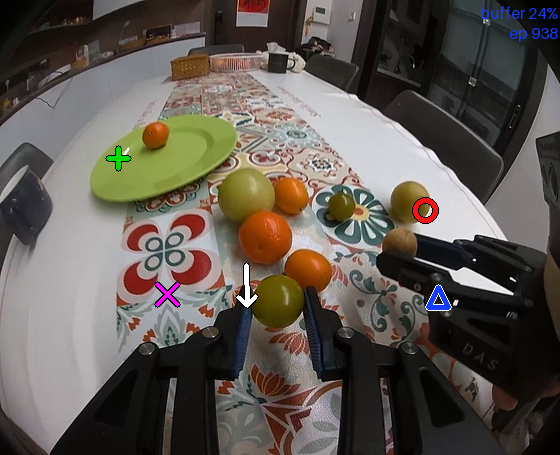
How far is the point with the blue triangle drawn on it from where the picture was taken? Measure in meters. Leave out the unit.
0.083
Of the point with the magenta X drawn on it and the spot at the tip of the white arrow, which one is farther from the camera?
point with the magenta X drawn on it
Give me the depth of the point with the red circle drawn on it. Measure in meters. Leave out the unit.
0.194
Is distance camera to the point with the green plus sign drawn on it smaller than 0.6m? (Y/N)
Y
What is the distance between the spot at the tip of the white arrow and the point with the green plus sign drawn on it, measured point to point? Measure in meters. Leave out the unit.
0.304
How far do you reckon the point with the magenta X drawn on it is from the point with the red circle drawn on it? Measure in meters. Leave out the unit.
0.263
